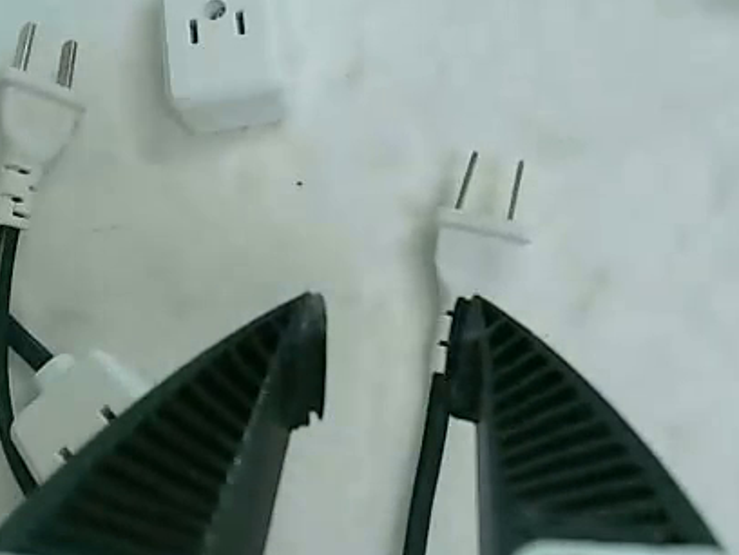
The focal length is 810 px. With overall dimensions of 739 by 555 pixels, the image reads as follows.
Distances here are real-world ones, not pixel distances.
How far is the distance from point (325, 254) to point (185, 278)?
0.118 feet

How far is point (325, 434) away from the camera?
0.20 meters

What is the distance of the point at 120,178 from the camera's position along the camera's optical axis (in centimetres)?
21.7

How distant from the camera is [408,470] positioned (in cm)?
19.1

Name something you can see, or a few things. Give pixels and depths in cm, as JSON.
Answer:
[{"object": "two-prong plug", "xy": [486, 229], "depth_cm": 20.0}, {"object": "face-up socket", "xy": [221, 33], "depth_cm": 20.3}]

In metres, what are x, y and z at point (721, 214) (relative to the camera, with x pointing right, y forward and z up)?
(0.086, 0.199, 0.015)

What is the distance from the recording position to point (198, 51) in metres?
0.20

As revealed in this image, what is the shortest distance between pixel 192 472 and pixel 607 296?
128 mm

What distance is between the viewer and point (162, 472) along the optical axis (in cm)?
9.6

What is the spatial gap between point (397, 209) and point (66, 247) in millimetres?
86

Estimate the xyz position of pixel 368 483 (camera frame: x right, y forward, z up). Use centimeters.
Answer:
(0.0, 19.1, -4.7)

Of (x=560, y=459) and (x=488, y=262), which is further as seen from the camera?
(x=488, y=262)

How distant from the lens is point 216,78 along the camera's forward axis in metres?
0.20

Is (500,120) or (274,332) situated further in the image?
(500,120)

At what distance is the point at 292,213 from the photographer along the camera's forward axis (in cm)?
21.0

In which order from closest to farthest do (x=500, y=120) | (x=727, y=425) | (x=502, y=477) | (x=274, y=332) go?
(x=502, y=477), (x=274, y=332), (x=727, y=425), (x=500, y=120)

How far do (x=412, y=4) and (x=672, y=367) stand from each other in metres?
0.12

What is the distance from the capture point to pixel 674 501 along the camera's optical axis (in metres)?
0.09
